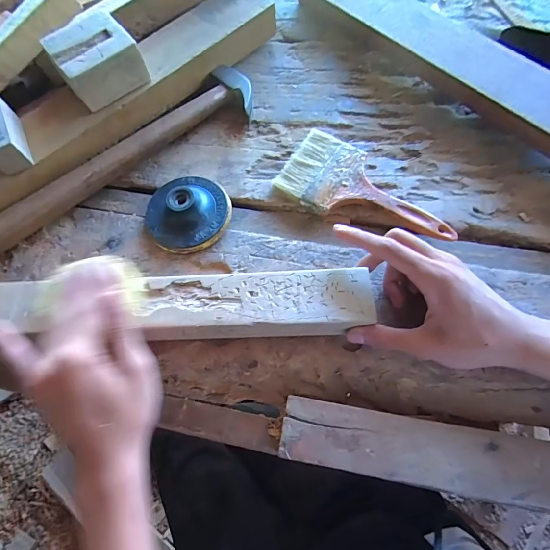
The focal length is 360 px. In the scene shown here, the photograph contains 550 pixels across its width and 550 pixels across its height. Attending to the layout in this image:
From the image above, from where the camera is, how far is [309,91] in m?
0.457

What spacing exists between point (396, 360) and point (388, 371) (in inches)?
0.49

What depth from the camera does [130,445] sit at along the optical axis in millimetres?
263

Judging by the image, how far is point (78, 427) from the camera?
251 mm

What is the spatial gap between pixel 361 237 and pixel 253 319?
114mm

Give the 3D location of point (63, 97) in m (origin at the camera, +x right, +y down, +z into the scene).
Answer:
(-0.241, -0.201, 0.417)

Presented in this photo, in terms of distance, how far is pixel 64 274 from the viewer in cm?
31.1

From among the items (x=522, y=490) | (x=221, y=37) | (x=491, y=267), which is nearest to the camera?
(x=522, y=490)

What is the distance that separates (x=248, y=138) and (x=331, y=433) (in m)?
0.338

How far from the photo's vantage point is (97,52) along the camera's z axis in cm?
37.6

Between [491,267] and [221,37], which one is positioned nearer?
[491,267]

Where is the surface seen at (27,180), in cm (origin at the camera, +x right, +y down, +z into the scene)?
(-25.7, -9.7, 37.4)

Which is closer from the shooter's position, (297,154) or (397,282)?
(397,282)

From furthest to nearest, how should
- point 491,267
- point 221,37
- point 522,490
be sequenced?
point 221,37
point 491,267
point 522,490

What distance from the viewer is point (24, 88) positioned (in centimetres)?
45.1

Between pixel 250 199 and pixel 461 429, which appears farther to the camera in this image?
pixel 250 199

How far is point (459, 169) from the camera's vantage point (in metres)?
0.393

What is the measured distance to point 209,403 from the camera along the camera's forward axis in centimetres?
32.6

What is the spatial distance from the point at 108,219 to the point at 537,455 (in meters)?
0.454

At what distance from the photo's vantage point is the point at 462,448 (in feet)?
0.889

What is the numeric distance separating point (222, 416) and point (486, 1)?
0.612m

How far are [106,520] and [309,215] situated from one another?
321 millimetres

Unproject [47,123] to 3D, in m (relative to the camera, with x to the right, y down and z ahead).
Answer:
(-0.252, -0.167, 0.405)
